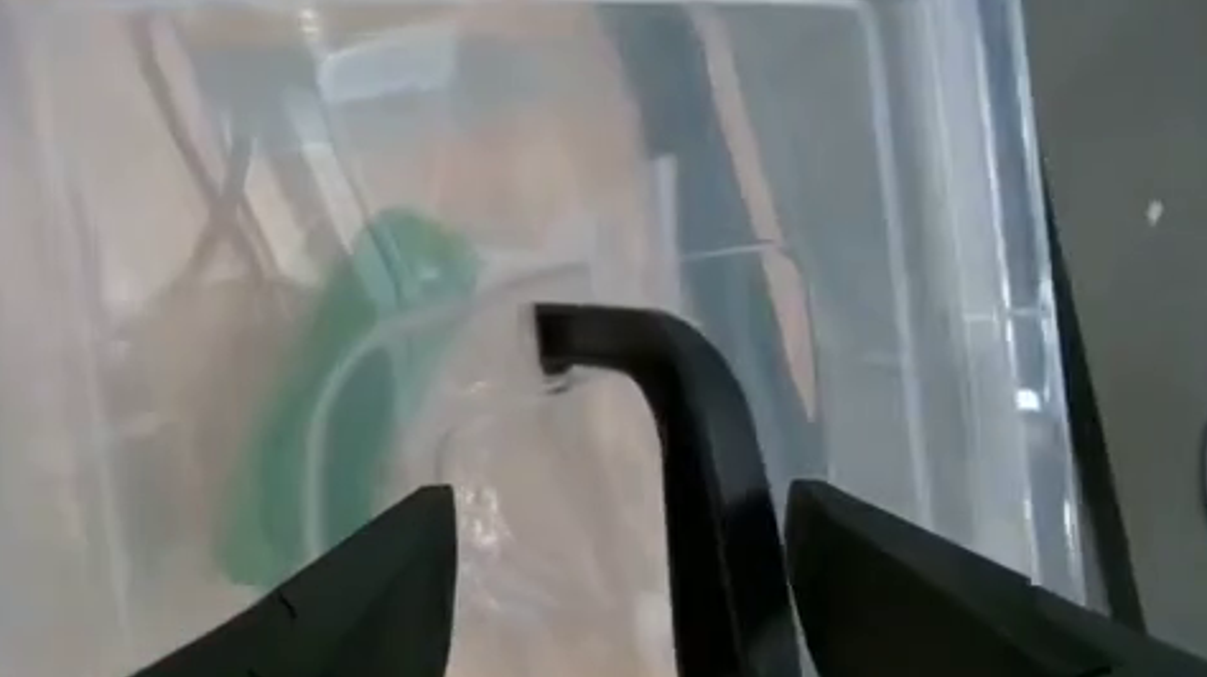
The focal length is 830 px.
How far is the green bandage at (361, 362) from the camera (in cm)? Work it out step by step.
Actual size ~ 13.1 cm
Edges: (261, 586), (427, 216)
Size in pixels = sqrt((427 - 261)**2 + (586 - 216)**2) = 406 px
Distance = focal length * actual size / size in pixels = 830 * 13.1 / 406 = 26.8 cm
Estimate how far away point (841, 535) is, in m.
0.09
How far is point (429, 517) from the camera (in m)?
0.09
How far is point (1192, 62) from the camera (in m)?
1.55
